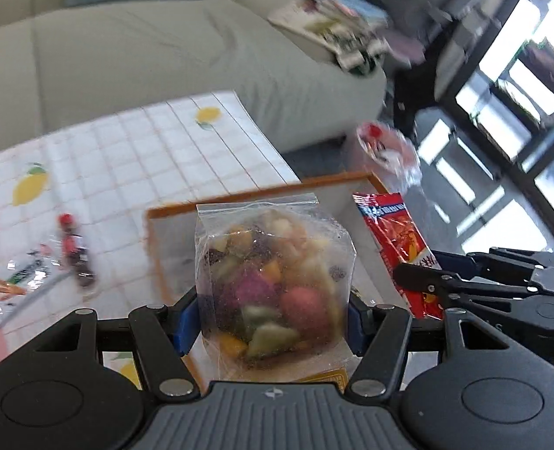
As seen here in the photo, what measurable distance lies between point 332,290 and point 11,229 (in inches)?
16.64

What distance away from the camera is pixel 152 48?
0.612 meters

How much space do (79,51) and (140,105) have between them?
257 millimetres

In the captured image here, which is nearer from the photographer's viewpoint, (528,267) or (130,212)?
(528,267)

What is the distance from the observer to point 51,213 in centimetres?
36.0

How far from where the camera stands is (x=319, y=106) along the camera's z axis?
33.83 inches

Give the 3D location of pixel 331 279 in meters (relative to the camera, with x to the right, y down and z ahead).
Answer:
(0.021, 0.022, 0.127)

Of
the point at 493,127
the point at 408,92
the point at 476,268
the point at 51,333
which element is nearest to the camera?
the point at 51,333

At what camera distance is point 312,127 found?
902mm

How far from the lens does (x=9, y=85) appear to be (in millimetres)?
454

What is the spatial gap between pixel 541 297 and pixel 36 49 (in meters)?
0.955

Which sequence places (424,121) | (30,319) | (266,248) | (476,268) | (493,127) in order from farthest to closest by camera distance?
(424,121)
(493,127)
(30,319)
(476,268)
(266,248)

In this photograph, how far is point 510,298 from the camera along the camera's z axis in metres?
0.153

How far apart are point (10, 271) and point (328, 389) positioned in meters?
0.413

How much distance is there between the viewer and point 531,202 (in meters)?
1.678

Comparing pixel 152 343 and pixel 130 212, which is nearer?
pixel 152 343

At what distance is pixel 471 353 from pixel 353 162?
0.942 metres

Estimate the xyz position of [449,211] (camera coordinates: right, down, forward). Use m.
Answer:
(0.997, -0.073, 1.705)

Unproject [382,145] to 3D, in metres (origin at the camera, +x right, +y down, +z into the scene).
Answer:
(0.354, -0.263, 1.031)

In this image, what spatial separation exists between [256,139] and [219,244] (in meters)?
0.457

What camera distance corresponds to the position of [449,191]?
1.802 m

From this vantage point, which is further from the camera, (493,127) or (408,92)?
(493,127)

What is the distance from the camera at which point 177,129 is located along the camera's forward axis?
0.512 m
